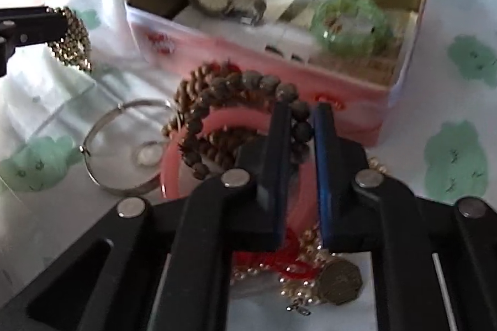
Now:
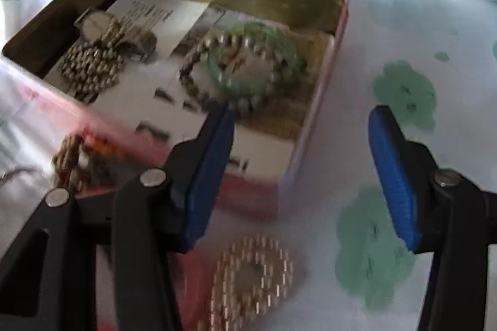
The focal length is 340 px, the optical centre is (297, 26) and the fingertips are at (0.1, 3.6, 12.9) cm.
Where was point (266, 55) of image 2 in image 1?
[360, 23]
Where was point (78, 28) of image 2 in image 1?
out of view
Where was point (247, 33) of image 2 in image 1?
[342, 5]
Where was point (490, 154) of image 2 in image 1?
out of view
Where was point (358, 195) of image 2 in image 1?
[441, 130]
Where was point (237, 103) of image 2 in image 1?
[340, 55]
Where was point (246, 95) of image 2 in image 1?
[348, 48]
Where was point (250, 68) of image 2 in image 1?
[349, 30]
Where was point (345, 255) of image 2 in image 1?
[432, 173]
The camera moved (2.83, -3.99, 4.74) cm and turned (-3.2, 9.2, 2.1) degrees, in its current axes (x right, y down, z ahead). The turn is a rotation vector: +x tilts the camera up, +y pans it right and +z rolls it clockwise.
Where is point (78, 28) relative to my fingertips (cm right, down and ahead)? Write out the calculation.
In image 1: out of view, so can't triangulate
Depth by eye ≈ 21.9 cm
Right of the camera ≈ -16.7 cm
Down from the camera ≈ 0.1 cm
From the fingertips = (right, down, depth) - fingertips = (-16.7, 0.1, 21.9) - (0.1, 3.6, 12.9) = (-16.8, -3.5, 9.0) cm
Between the fingers? no
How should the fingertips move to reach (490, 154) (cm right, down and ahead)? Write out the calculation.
In image 1: out of view, so can't triangulate
Depth by eye ≈ 18.2 cm
Right of the camera ≈ 12.4 cm
Down from the camera ≈ 8.3 cm
From the fingertips = (right, down, depth) - fingertips = (12.4, 8.3, 18.2) - (0.1, 3.6, 12.9) = (12.3, 4.7, 5.3) cm
Between the fingers? no
